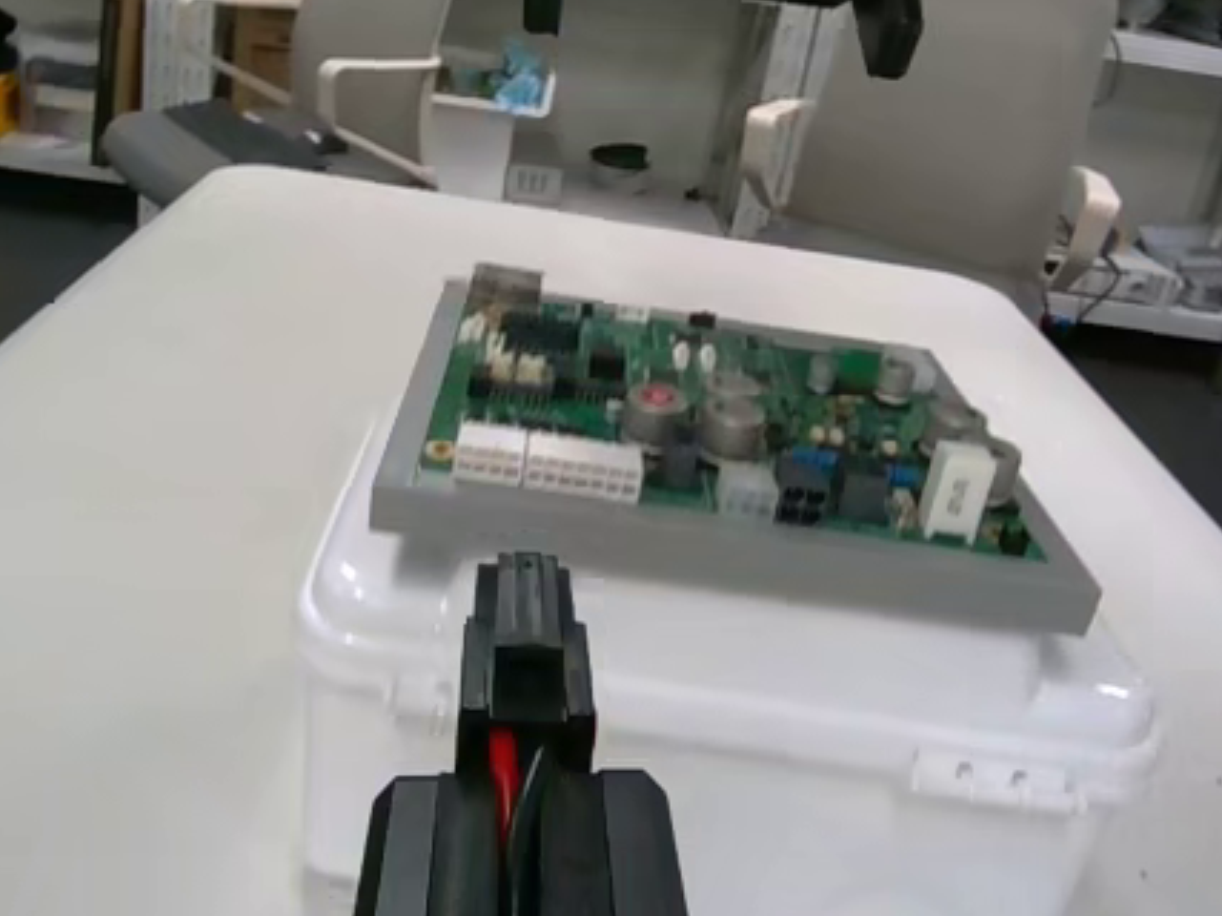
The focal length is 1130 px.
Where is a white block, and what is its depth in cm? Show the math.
Pixel: (957, 490)
Opposite edges: (945, 533), (970, 444)
Apparent size = sqrt((970 - 945)**2 + (533 - 444)**2) = 92 px
True size ~ 2.5 cm
Distance = focal length * true size / apparent size = 1130 * 2.5 / 92 = 30.7 cm
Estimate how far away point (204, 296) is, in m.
0.768
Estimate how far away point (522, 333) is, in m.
0.391
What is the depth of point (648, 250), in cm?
102.1
